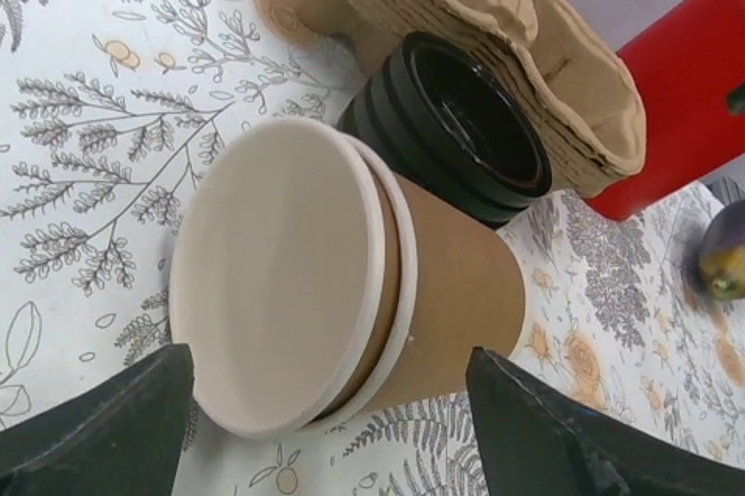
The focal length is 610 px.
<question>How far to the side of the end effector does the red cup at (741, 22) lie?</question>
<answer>Something like 22.7 cm right.</answer>
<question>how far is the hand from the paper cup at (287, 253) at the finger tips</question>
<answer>I estimate 3.3 cm.</answer>
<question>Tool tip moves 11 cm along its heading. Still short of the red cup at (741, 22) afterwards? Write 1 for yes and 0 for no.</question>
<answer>1</answer>
